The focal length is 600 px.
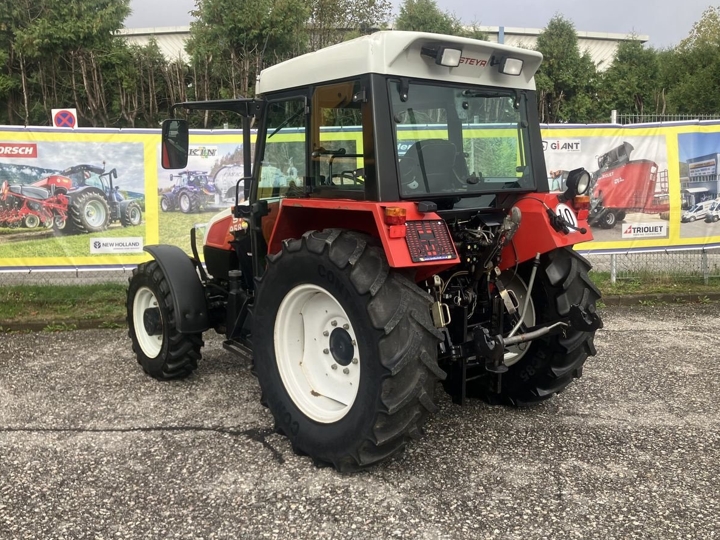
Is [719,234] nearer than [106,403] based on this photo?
No

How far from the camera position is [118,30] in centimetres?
2058

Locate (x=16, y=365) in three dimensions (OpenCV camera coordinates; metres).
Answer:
(-3.07, 0.85, 5.42)

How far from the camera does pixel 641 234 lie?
805cm

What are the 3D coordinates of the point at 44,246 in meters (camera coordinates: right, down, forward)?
(-3.83, -0.28, 7.35)

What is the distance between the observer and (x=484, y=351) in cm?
341

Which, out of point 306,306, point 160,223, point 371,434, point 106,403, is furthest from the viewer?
point 160,223

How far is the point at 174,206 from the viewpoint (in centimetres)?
773

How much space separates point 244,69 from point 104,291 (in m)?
11.8

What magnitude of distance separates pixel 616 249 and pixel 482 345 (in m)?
5.45

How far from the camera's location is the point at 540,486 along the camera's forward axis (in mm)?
3310

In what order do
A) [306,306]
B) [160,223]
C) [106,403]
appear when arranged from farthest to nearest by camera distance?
[160,223]
[106,403]
[306,306]

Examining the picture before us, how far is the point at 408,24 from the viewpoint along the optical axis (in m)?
23.9

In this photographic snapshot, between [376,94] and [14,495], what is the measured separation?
289 cm

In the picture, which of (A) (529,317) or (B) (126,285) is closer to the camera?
(A) (529,317)

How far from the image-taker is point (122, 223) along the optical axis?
24.7ft

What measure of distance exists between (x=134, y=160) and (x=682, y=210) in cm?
713

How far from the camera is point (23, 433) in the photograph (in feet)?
13.2

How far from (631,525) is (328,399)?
1.76 meters

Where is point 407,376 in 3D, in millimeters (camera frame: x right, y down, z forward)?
(243, 541, 3086)

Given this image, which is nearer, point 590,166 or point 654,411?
point 654,411

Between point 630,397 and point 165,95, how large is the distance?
18.0m

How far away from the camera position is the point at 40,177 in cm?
728
